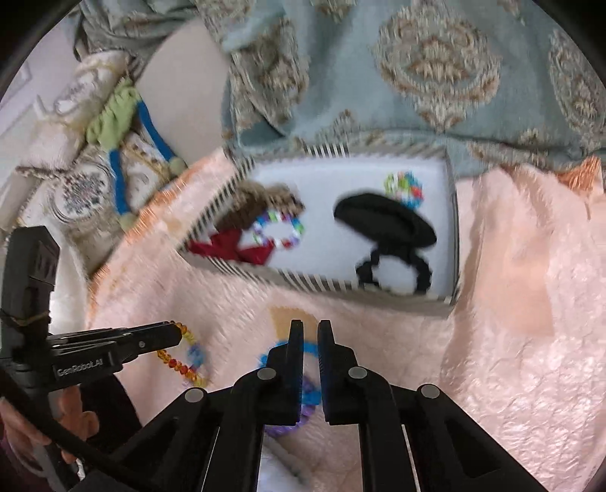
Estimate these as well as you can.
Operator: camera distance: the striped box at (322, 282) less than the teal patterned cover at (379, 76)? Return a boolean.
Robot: True
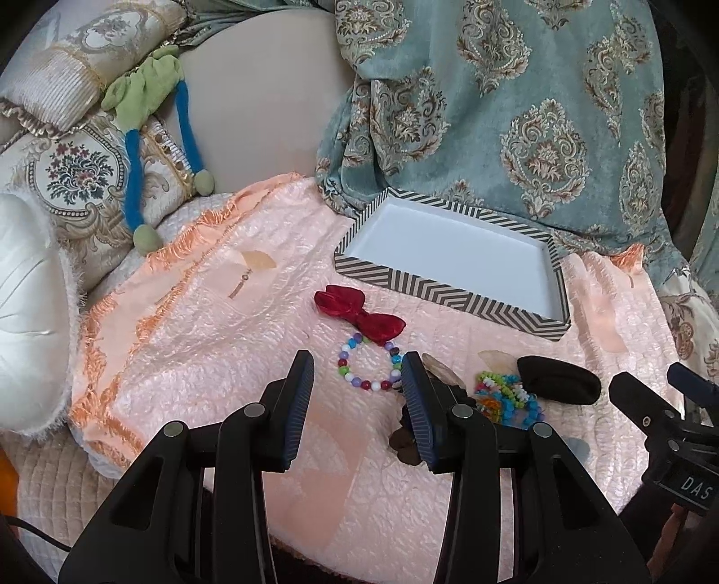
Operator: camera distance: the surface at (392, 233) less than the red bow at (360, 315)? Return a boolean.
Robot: False
